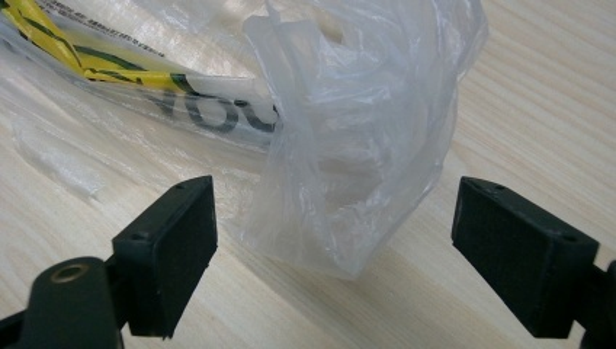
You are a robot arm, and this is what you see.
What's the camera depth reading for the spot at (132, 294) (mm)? 66
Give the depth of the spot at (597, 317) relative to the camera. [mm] 63
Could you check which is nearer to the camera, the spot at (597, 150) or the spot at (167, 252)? spot at (167, 252)
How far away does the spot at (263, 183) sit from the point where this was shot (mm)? 174
